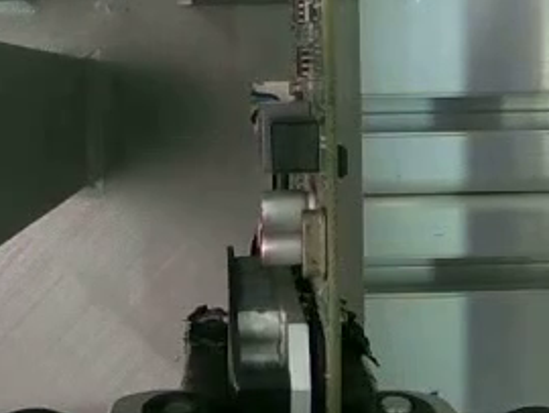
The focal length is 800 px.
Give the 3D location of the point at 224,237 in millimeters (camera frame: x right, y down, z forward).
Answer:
(-12, 7, 194)

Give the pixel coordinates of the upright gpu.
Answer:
(320, 116)

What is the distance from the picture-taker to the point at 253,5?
0.609 ft

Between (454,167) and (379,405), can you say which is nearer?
(379,405)

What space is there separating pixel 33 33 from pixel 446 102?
3.98 inches

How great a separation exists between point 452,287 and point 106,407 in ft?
0.293

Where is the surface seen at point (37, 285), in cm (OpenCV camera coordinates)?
(-5.7, 1.9, 19.3)

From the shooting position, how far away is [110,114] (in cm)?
18.8

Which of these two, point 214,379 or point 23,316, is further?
point 23,316

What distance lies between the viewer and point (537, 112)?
0.199 m

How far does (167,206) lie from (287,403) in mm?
86

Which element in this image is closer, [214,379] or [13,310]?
[214,379]

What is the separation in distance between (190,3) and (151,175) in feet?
0.138

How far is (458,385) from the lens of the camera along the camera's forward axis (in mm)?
208

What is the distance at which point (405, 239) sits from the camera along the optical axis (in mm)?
202

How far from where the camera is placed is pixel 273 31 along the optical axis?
188mm

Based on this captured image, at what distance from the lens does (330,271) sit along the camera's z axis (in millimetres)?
124

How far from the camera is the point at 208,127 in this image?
19.0cm
